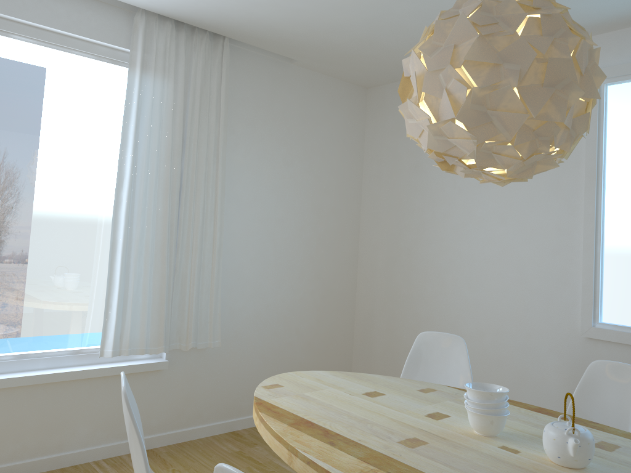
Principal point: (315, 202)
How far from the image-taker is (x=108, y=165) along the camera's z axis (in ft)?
11.0

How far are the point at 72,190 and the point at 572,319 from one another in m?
3.07

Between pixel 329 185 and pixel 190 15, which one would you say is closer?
pixel 190 15

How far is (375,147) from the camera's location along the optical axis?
15.1ft

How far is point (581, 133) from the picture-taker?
5.50ft

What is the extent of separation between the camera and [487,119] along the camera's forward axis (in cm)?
159

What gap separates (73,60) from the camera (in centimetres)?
323

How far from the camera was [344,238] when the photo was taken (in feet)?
14.9

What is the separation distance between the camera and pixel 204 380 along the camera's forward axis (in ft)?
12.0

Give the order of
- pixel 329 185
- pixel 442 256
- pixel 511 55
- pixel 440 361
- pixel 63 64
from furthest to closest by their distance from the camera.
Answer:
pixel 329 185 → pixel 442 256 → pixel 63 64 → pixel 440 361 → pixel 511 55

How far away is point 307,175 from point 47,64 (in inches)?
77.4

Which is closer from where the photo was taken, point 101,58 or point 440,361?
point 440,361

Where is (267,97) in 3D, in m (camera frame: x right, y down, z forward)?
(-0.36, -0.78, 4.04)

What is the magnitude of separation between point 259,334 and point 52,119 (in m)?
1.99

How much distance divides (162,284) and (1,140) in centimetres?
121

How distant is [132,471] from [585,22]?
3631 millimetres

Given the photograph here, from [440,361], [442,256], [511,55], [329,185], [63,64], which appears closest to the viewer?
[511,55]

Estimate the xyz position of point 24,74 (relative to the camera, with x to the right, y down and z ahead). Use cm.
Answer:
(-163, -72, 306)

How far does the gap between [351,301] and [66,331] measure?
7.36 ft

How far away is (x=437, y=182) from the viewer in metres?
4.09

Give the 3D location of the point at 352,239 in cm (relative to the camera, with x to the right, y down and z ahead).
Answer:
(31, 31, 460)

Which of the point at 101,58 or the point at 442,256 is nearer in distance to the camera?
the point at 101,58

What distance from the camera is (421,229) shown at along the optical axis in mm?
4167
